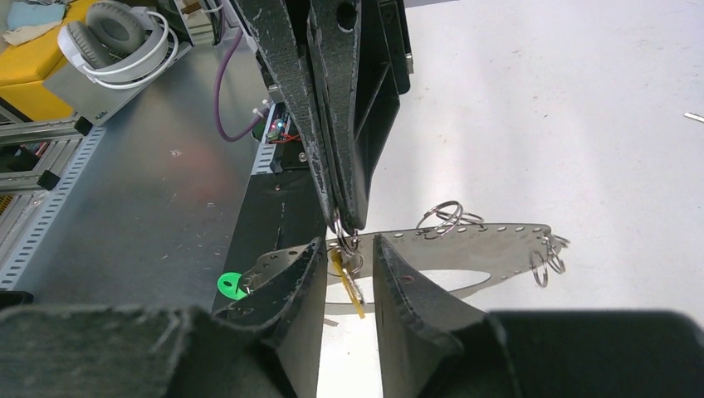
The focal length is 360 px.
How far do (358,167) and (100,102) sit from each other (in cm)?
73.8

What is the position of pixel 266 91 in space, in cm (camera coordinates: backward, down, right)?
(-60.8, -18.8, -14.7)

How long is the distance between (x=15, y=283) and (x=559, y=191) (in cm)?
73.1

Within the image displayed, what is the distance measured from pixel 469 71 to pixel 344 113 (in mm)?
456

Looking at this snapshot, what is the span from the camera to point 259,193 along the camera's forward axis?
0.491 m

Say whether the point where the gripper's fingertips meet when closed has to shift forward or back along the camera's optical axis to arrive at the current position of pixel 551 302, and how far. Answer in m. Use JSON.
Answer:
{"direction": "forward", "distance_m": 0.188}

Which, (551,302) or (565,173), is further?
(565,173)

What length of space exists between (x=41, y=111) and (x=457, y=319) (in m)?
2.645

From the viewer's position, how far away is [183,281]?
17.52 inches

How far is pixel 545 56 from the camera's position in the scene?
50.5cm

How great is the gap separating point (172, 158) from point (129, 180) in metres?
0.076

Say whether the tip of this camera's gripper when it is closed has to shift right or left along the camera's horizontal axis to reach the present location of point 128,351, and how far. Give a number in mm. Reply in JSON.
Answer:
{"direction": "left", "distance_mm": 18}

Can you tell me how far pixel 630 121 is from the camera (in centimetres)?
42.1

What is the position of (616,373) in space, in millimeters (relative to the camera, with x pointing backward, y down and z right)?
(-30, 14, 22)

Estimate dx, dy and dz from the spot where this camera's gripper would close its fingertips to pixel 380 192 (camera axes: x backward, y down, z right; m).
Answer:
(-0.298, -0.029, 0.036)

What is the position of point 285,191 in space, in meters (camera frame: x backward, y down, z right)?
(-0.482, -0.014, -0.091)

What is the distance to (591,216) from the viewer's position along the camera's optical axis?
372mm

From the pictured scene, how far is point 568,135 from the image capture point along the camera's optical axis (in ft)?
1.409

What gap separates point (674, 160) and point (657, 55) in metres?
0.174

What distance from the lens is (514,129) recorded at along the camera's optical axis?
1.483 feet

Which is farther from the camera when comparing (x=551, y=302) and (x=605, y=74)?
(x=605, y=74)

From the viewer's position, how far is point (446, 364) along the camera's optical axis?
4.7 centimetres

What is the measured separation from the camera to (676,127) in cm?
40.4

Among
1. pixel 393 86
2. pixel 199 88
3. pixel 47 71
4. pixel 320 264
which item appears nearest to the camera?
pixel 320 264

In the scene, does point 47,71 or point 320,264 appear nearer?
point 320,264

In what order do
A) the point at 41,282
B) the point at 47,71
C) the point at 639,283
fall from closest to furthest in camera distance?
the point at 639,283 → the point at 41,282 → the point at 47,71

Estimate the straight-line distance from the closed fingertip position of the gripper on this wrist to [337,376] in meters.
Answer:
0.249
